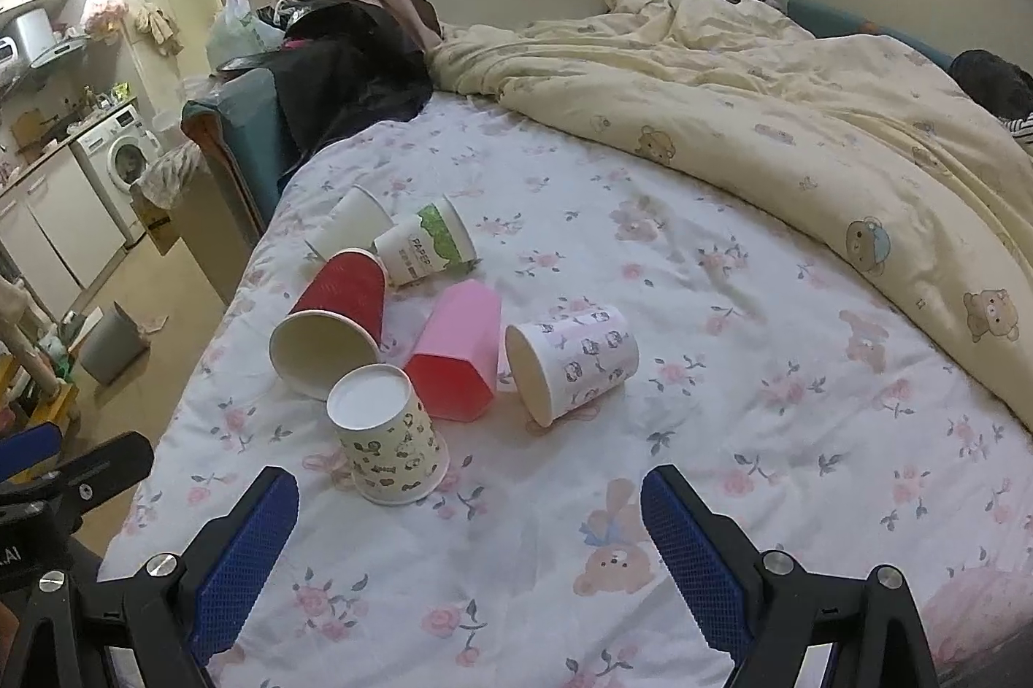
Prompt: What's the end-to-end length of the pink cup at (452, 366)? Round it. Answer in a sentence.
Response: The longest visible dimension of the pink cup at (452, 366) is 4 in.

Prompt: Does the pink cup at (452, 366) stretch wider than 1.3 in?
Response: yes

Prompt: Which is nearer to the camera, would you say: the red cup at (331, 333) or the white cup at (566, 363)? Answer in a sentence.
Response: The nearer to the camera, of the red cup at (331, 333) and the white cup at (566, 363), is the white cup.

